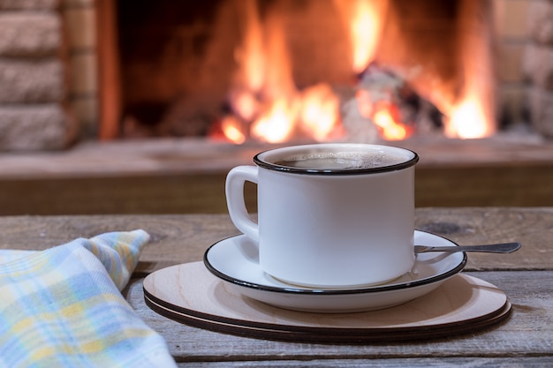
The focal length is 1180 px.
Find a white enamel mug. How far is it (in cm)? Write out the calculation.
Pixel: (330, 212)
Endpoints: (228, 203), (413, 221)
Apparent size = sqrt((413 - 228)^2 + (221 - 203)^2) = 186 px
Real size: about 10.4 cm
Depth = focal length * real size / apparent size = 1180 * 10.4 / 186 = 66.0 cm
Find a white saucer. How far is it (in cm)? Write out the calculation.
Pixel: (336, 301)
Endpoints: (207, 267), (459, 271)
Apparent size = sqrt((459 - 207)^2 + (271 - 267)^2) = 252 px
Real size: about 14.0 cm
Depth = focal length * real size / apparent size = 1180 * 14.0 / 252 = 65.6 cm
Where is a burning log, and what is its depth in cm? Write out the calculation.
Pixel: (387, 108)
Endpoints: (345, 101), (441, 118)
Apparent size = sqrt((441 - 345)^2 + (118 - 101)^2) = 97 px
Real size: about 16.2 cm
Depth = focal length * real size / apparent size = 1180 * 16.2 / 97 = 197.1 cm
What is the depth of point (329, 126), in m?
1.979
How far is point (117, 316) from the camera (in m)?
0.631
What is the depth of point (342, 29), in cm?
206.6
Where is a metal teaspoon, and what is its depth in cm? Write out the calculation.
Pixel: (472, 248)
Endpoints: (414, 249), (519, 247)
Apparent size = sqrt((519 - 414)^2 + (249 - 247)^2) = 105 px
Real size: about 6.3 cm
Depth = focal length * real size / apparent size = 1180 * 6.3 / 105 = 70.8 cm
